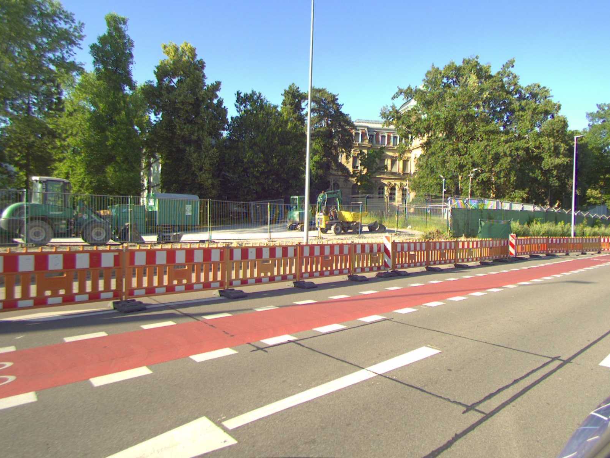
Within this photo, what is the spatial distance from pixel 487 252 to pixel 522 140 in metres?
34.8

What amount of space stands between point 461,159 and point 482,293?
38989 millimetres

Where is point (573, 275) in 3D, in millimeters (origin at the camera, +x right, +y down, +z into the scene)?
(9102, 1435, 12078)

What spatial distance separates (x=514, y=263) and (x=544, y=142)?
3586cm

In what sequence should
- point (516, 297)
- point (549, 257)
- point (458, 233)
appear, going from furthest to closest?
point (458, 233), point (549, 257), point (516, 297)

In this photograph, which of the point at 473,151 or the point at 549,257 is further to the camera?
the point at 473,151

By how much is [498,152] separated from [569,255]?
80.7ft

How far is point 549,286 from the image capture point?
9702 millimetres

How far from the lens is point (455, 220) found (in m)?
25.6

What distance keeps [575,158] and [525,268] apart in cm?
4037

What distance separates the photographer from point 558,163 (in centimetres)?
4230

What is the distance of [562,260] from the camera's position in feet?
58.3

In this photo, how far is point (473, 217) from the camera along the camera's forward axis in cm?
2684

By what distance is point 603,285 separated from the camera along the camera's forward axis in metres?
10.0

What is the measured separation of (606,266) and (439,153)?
119 ft

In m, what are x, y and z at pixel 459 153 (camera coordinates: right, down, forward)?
(20.22, -8.81, 45.23)

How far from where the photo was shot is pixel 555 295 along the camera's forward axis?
8423mm

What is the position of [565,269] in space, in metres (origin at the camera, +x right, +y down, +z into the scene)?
(10.17, 1.45, 13.89)

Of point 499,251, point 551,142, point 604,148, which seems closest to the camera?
point 499,251

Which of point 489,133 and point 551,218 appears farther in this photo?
point 489,133

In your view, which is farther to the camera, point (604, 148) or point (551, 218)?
point (604, 148)

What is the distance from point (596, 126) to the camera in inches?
2340

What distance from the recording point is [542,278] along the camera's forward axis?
11.4 meters
